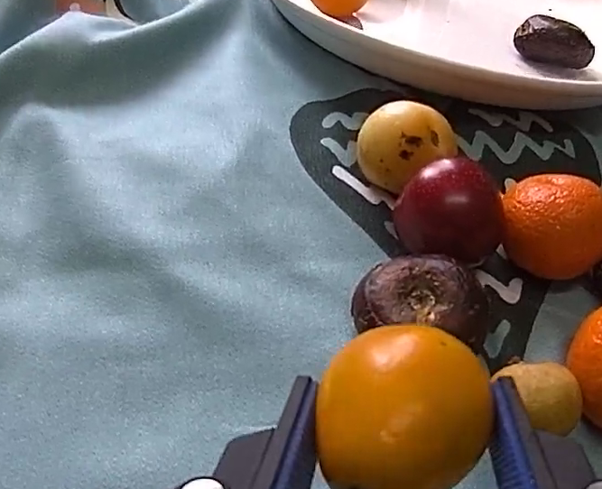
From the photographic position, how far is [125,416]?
0.154 meters

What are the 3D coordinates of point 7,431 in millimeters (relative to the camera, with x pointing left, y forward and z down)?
(92, 146, 55)

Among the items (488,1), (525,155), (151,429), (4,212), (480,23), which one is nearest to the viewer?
(151,429)

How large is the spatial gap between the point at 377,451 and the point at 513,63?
0.262 m

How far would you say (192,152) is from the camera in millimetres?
223

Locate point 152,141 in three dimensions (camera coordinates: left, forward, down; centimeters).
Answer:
(6.3, 22.7, -4.3)

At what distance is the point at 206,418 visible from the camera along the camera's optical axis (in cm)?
15.6

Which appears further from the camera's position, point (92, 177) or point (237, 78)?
point (237, 78)

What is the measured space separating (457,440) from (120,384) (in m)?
0.106

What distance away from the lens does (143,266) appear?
0.187 m

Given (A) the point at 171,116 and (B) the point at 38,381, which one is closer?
(B) the point at 38,381

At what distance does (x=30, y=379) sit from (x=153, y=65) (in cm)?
16.9

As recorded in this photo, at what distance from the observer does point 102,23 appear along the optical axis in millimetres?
265

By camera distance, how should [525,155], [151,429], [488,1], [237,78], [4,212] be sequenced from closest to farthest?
[151,429] < [4,212] < [525,155] < [237,78] < [488,1]

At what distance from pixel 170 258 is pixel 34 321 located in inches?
2.08

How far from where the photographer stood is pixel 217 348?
0.559 ft

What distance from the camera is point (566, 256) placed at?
0.179 m

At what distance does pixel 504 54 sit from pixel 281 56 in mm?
131

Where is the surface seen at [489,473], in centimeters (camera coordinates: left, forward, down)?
(-5.3, 14.5, 6.7)

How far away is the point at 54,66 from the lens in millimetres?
240

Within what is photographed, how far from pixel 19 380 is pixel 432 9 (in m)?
0.315

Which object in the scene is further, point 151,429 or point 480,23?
point 480,23

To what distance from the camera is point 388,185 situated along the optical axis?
0.691 feet
